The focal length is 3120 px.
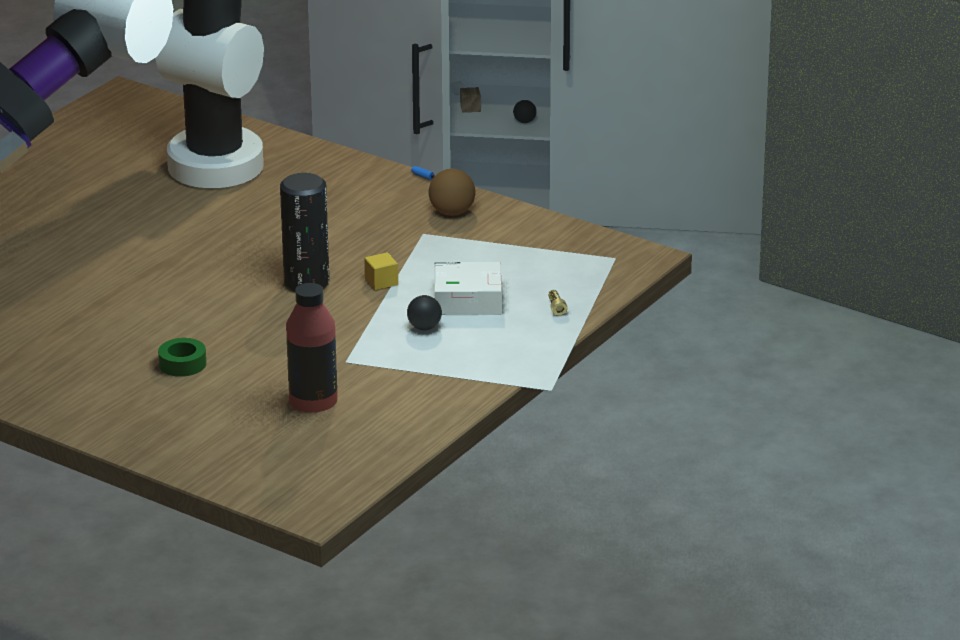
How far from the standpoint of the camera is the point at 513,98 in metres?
5.386

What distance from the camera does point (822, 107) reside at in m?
4.925

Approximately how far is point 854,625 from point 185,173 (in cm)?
116.4

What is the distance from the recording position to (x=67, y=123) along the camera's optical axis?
400.5 cm

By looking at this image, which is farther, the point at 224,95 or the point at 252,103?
the point at 252,103

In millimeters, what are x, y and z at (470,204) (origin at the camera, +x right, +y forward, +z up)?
(-11, 3766, 139)

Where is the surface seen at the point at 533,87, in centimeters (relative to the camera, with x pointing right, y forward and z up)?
(9.3, 542.3, 40.4)

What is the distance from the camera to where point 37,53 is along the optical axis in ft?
11.239

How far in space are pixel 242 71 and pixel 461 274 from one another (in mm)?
419

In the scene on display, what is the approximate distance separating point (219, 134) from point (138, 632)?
2.706ft

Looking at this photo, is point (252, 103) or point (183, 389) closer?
point (183, 389)

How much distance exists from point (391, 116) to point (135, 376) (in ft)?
5.439

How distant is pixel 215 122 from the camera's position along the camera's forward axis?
382.3cm

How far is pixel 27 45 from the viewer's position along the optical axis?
5.954 m

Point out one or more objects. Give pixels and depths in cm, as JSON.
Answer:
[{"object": "can", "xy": [304, 230], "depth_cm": 357.5}]

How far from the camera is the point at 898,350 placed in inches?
195.00

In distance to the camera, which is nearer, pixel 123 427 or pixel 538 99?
pixel 123 427

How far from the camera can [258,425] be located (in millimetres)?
3372
